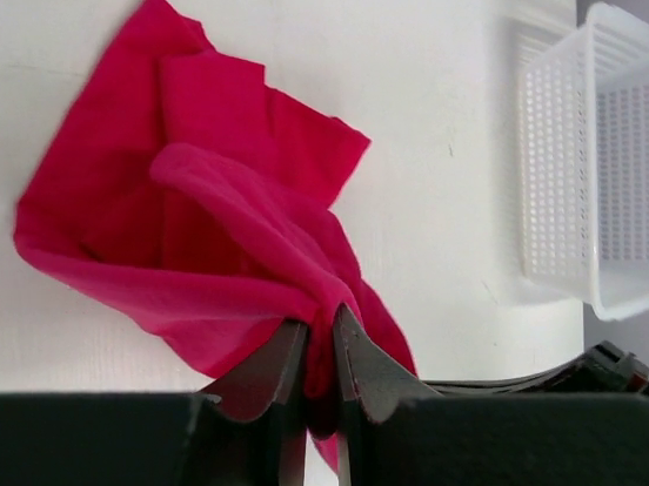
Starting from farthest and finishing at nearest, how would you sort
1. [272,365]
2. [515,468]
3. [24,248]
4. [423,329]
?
[423,329]
[24,248]
[272,365]
[515,468]

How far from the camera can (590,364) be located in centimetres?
19.2

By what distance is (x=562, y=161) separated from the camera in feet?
1.722

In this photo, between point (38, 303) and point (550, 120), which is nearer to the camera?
point (38, 303)

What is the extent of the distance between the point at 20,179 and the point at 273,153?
17.7 cm

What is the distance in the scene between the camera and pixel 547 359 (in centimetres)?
62.6

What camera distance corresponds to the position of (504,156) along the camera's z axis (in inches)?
22.68

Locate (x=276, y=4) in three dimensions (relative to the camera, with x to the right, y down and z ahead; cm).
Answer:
(-4.1, -20.3, 39.7)

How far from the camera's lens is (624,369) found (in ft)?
0.625

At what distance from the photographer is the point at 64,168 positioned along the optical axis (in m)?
0.297

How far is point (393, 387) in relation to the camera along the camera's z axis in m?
0.079

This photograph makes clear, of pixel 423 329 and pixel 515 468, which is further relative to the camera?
pixel 423 329

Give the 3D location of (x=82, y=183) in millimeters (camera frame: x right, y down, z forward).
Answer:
(-158, -39, 302)

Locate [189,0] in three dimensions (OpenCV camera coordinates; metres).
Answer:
(-0.102, -0.184, 0.353)

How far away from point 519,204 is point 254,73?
384mm

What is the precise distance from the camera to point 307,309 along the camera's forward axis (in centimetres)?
13.3

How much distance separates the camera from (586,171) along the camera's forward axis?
19.47 inches

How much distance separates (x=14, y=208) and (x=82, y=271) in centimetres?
7.3

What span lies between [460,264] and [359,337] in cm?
44.0

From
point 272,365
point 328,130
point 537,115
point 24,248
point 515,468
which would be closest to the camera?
point 515,468

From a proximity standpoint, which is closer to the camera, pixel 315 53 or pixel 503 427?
pixel 503 427

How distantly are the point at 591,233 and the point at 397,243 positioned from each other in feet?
0.697

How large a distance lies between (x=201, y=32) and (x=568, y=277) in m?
0.453
